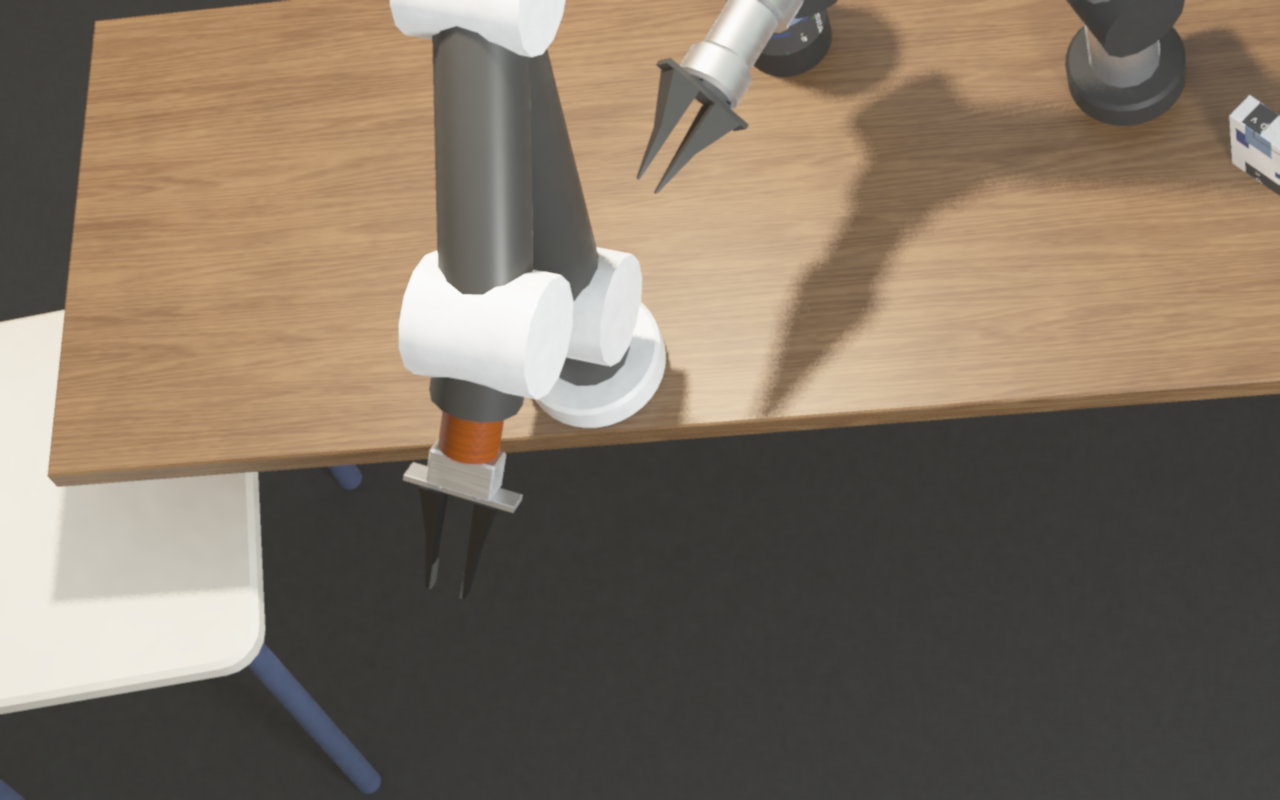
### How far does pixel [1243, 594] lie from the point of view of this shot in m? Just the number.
3.31

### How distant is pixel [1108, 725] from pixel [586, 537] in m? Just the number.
0.64

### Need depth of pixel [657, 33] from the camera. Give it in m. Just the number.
3.02

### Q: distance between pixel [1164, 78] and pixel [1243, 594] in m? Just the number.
0.71

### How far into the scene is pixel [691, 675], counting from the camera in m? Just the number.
3.40

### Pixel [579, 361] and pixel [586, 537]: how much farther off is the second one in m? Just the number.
0.72

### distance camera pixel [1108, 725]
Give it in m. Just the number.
3.27

